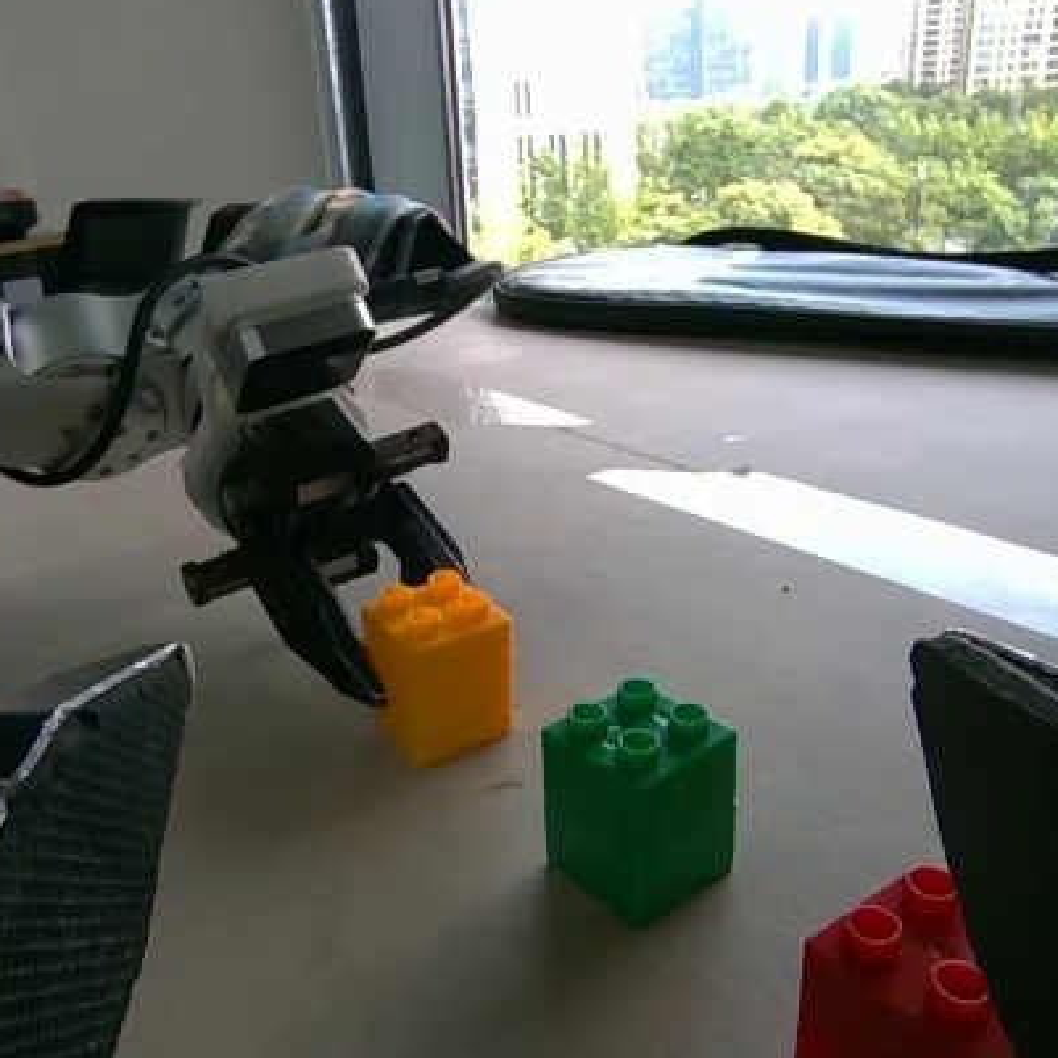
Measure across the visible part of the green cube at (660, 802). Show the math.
Actual span: about 4.1 cm
Opposite edges: (547, 802), (734, 802)
Span in pixels = 734 - 547 = 187 px
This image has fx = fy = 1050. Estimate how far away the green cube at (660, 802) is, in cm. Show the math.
Depth = focal length * actual span / span in pixels = 1050 * 4.1 / 187 = 23.0 cm
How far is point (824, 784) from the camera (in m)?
0.266
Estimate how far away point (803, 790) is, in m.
0.265
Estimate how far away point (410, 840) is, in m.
0.259
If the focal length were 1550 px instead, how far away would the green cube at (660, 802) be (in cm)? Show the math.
Depth = focal length * actual span / span in pixels = 1550 * 4.1 / 187 = 34.0 cm
